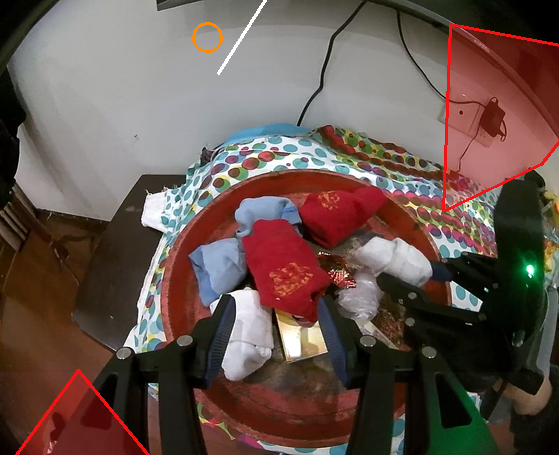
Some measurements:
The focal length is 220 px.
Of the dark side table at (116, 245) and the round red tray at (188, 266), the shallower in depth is the round red tray.
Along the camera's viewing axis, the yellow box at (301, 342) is 0.177 m out.
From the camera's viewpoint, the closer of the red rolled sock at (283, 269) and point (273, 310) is the red rolled sock at (283, 269).
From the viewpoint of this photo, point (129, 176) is 0.614 m away.
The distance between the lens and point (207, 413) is 0.159 m.
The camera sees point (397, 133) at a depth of 0.357 m.
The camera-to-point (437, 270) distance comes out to 0.154 m.
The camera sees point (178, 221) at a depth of 0.394 m.
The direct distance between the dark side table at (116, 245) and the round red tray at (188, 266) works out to 0.370 m.
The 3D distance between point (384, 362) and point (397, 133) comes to 0.457 m.
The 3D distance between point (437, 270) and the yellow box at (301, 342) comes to 0.142 m.
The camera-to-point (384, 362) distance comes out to 0.061 m.
